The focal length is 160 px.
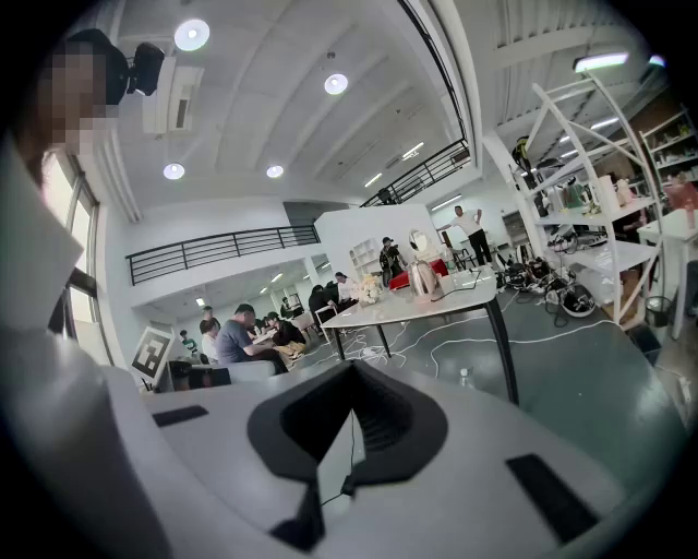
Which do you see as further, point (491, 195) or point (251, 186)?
point (251, 186)

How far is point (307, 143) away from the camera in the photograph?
4917 mm

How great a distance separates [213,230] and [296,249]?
9.015 ft

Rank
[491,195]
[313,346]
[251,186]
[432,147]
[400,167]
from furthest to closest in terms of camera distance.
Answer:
[400,167], [432,147], [251,186], [491,195], [313,346]

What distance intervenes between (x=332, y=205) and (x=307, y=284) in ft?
12.904

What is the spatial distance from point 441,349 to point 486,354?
45.4 cm

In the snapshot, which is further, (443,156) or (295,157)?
(295,157)

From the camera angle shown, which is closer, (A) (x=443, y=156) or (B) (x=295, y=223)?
(A) (x=443, y=156)

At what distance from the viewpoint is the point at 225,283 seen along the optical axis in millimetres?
4300

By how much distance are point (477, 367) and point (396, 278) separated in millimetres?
1608

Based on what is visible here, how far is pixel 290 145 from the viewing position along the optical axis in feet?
15.463

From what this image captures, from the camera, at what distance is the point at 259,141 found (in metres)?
3.954

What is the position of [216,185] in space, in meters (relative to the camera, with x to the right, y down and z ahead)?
(-4.613, -3.203, 4.185)

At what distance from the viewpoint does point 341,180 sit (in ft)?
24.506

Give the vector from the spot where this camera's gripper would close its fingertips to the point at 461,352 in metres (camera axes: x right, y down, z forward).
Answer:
(1.002, 0.608, 1.159)

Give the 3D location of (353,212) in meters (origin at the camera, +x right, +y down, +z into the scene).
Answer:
(0.048, -2.143, 5.041)

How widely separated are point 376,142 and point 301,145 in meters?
3.092

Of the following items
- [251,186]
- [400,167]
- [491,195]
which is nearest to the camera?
[491,195]

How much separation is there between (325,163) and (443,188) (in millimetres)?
4731

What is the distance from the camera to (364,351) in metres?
2.095

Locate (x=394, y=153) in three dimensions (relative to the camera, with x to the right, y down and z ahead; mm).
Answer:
(1952, -5884, 6470)

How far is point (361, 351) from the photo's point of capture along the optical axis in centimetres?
216.1

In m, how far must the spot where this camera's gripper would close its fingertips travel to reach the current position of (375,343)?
2.321

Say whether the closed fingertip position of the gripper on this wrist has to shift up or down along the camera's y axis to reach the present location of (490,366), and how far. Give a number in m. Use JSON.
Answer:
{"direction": "down", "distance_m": 0.595}

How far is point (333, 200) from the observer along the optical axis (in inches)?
284.30

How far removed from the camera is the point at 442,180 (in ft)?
13.883

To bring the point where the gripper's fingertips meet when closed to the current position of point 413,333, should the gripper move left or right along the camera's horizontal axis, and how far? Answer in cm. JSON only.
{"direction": "right", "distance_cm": 82.3}
